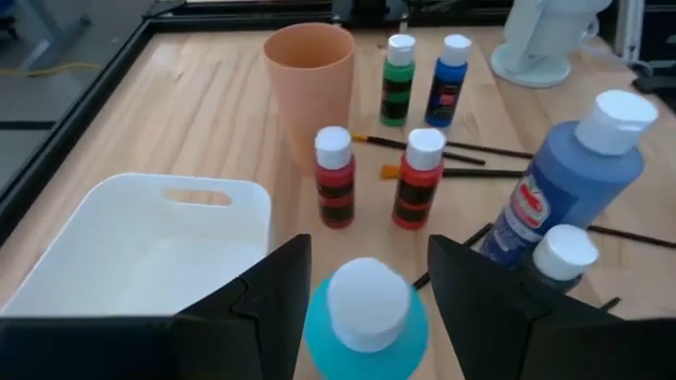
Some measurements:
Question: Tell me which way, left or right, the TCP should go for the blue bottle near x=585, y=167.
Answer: right

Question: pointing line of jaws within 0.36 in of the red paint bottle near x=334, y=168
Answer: no

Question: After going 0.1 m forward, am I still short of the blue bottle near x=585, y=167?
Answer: no

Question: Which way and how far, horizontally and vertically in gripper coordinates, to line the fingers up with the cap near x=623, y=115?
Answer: right 129 mm, up 34 mm

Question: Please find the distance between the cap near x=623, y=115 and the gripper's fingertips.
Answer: 153 mm

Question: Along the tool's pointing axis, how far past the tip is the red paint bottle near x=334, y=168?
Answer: 156 mm

